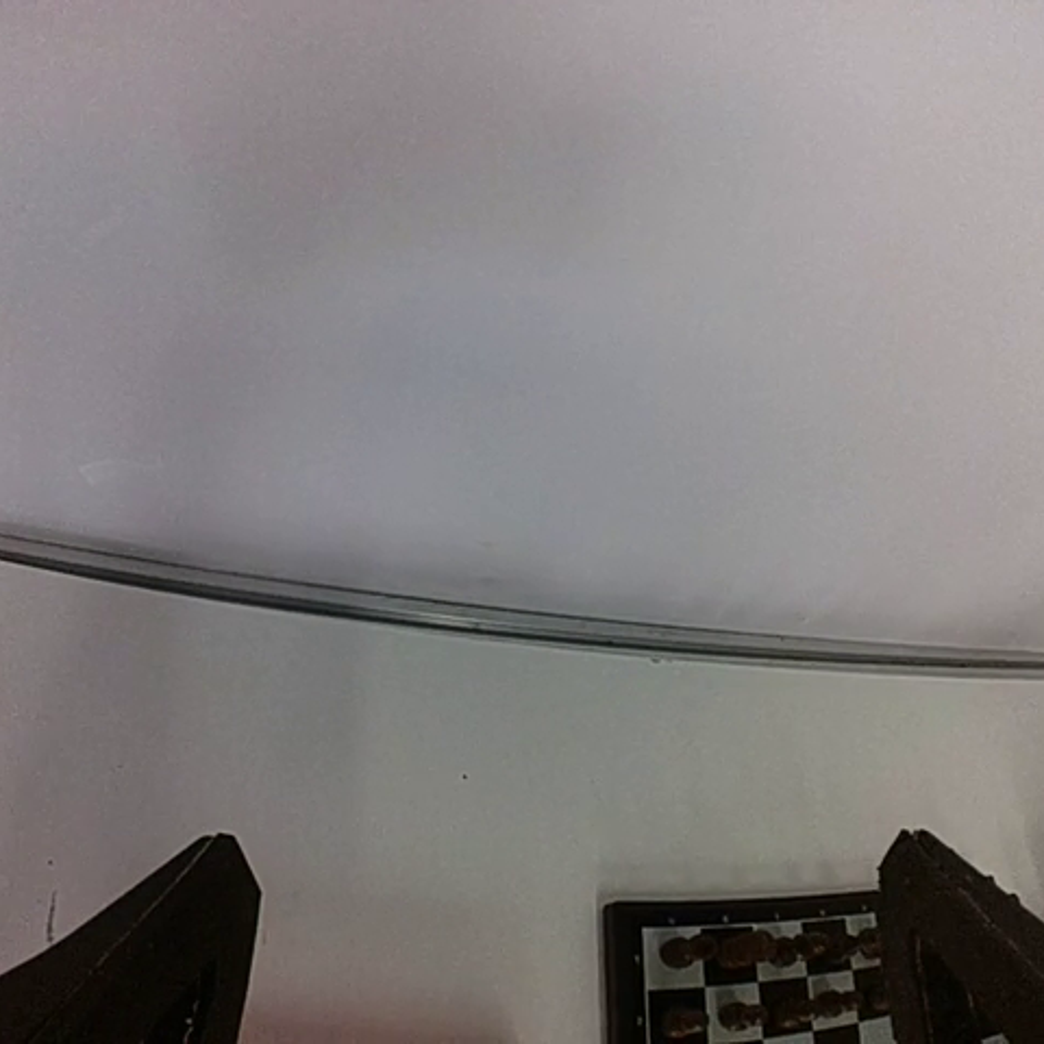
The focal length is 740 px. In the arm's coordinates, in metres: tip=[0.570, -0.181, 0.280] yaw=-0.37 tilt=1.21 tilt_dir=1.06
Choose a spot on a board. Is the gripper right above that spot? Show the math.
Board: at (644, 988)
Spot straight below the gripper: (354, 1001)
Offset right in the image ≈ 0.135 m
Offset up in the image ≈ 0.015 m
Image right, in the arm's axes = (cos(yaw), sin(yaw)) = (cos(-0.37), sin(-0.37)) = (0.932, -0.362)
Image up, in the arm's axes = (-sin(yaw), cos(yaw)) = (0.362, 0.932)
Move = offset right * image right + offset up * image up = 0.135 * (0.932, -0.362) + 0.015 * (0.362, 0.932) = (0.131, -0.035) m
Target = tip + move = (0.570, -0.181) + (0.131, -0.035) = (0.701, -0.216) m
Length of the move = sqrt(0.131^2 + (-0.035)^2) = 0.136 m
Lined up (within 0.02 m)? 0.136 >= 0.02, so no
